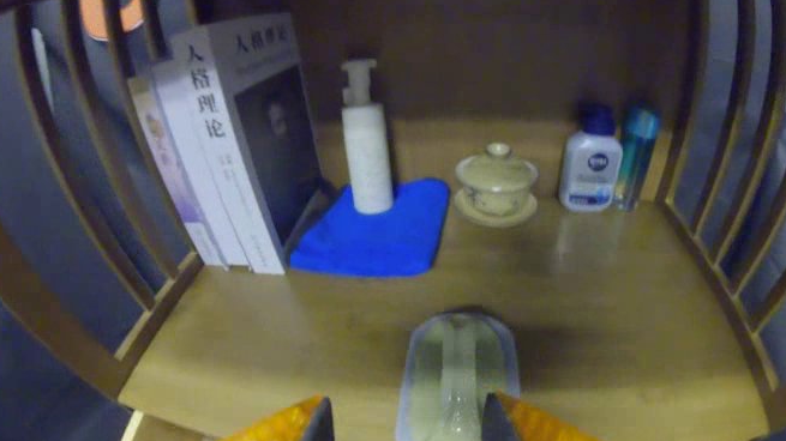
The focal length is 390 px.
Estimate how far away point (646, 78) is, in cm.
32.3
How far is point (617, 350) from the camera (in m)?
0.26
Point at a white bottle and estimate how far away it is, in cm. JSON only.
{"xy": [594, 152], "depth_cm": 36.2}
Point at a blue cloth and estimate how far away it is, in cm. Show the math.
Position in the image: (360, 246)
Endpoints: (311, 227), (441, 227)
Apparent span = 441 - 311 = 130 px
Real span ≈ 13.3 cm
Depth = focal length × real span / apparent span = 390 × 13.3 / 130 = 39.9 cm
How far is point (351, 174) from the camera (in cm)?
41.1
